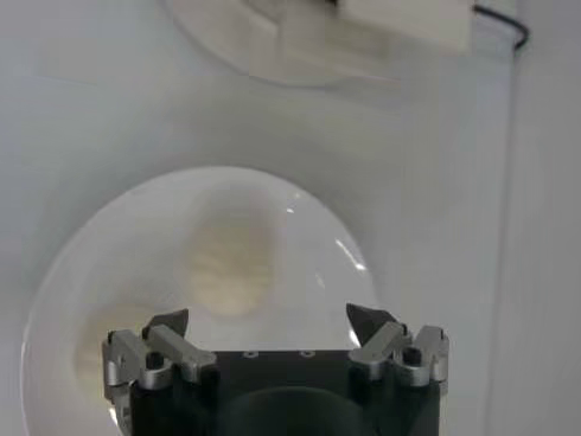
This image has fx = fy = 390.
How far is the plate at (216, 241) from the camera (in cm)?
31.9
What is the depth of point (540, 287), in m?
0.430
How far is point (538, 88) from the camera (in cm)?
46.9
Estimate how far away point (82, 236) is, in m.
0.298
